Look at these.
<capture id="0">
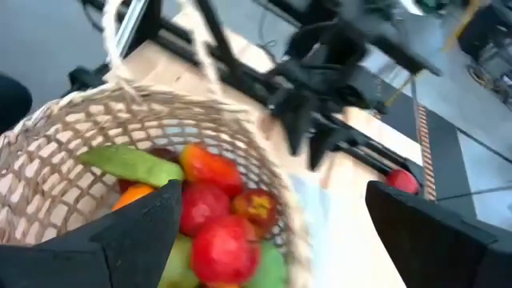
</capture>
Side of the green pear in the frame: left.
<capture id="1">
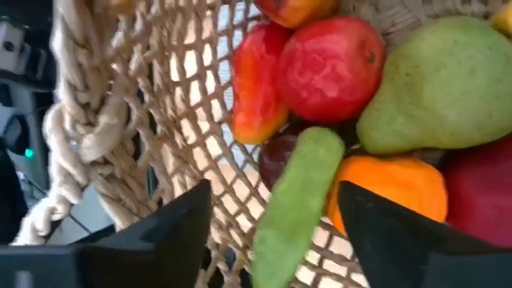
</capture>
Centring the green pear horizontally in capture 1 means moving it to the left.
